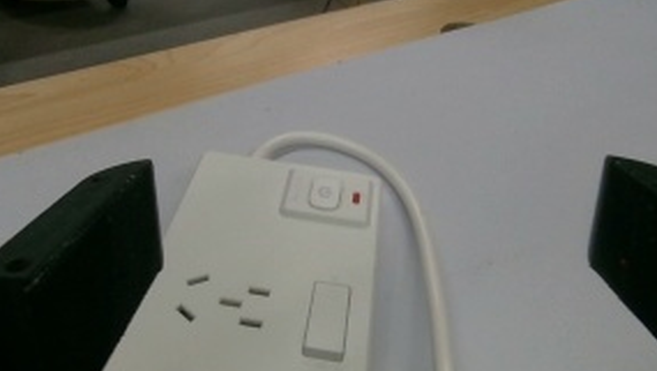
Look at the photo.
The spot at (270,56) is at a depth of 0.379 m.
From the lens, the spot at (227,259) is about 0.195 m away.
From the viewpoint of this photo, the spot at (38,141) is 0.294 m away.
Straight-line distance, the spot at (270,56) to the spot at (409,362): 0.257 m.
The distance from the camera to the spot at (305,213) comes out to 0.212 m.
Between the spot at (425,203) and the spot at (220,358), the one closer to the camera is the spot at (220,358).
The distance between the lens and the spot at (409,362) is 0.200 m.
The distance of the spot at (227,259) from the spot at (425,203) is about 0.111 m.
